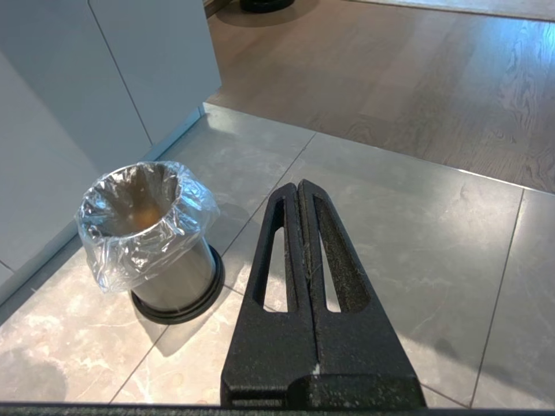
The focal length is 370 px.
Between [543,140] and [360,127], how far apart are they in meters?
0.506

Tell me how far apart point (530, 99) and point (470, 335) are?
33.52 inches

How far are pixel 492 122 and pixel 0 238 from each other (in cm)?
132.7

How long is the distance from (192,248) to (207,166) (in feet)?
1.488

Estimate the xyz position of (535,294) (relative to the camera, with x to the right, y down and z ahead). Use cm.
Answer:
(52.5, 17.8, 76.2)

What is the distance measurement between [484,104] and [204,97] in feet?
2.904

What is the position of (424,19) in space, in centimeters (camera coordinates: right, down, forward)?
(61.7, -79.5, 157.0)

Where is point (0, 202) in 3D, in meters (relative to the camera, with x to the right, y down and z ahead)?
(-0.577, -0.011, 0.746)

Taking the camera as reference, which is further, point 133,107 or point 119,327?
point 133,107

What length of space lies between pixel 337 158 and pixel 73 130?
0.690 meters

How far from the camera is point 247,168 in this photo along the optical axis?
3.604ft

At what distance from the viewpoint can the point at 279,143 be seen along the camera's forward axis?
1.156 metres

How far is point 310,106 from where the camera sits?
4.132ft

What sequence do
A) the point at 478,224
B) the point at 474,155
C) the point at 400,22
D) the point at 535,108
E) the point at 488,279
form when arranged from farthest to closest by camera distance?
the point at 400,22, the point at 535,108, the point at 474,155, the point at 478,224, the point at 488,279

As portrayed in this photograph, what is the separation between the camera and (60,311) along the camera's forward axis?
858 millimetres

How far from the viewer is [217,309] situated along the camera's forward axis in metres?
0.820

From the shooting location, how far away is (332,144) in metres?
1.129

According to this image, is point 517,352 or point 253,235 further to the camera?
point 253,235

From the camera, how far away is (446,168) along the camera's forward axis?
101.9 cm

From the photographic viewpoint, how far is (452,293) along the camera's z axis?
785 mm

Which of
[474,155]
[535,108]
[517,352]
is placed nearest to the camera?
[517,352]

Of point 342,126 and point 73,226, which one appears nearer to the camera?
point 73,226

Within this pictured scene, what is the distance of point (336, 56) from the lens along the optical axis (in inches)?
56.96
